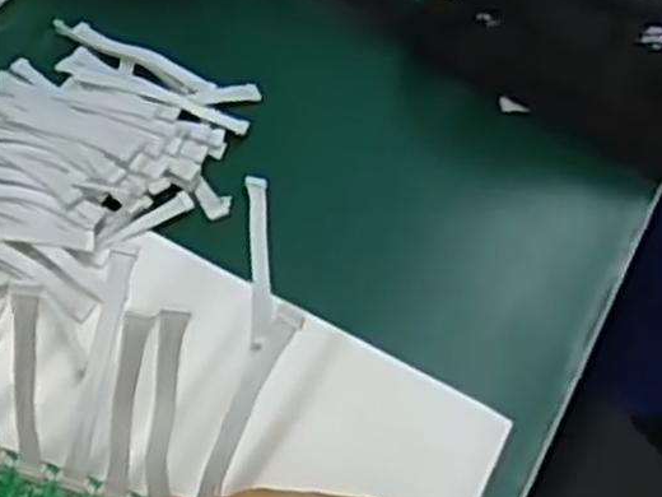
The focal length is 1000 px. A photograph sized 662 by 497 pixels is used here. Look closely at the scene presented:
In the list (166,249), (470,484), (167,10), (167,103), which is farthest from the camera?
(167,10)

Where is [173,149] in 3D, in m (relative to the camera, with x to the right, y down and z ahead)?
(-0.073, -0.046, 0.463)

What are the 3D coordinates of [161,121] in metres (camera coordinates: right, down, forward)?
(-0.081, -0.060, 0.472)

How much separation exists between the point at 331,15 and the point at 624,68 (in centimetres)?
15.9

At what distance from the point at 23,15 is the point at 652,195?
0.336 meters

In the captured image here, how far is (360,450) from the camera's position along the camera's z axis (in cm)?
40.1

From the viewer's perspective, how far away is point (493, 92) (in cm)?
53.3

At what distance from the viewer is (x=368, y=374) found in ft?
1.379

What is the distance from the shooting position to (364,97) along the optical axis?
536 mm

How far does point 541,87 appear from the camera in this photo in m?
0.523

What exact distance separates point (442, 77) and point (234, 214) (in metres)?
0.151

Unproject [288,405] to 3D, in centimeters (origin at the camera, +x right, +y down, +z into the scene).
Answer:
(-1.8, 6.2, 40.7)

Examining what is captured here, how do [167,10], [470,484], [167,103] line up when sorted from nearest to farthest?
[470,484]
[167,103]
[167,10]

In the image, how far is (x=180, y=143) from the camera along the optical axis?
467mm

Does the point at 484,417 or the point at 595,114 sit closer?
the point at 484,417

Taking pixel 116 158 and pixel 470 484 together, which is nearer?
pixel 470 484

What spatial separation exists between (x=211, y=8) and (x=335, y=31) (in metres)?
0.072

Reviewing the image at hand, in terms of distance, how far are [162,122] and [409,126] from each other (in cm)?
13.1

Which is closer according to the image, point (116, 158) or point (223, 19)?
point (116, 158)

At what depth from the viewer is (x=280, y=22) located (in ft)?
1.859

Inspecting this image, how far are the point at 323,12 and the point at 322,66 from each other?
42 mm

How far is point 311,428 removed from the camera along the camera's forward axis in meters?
0.403

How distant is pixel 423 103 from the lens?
534 millimetres
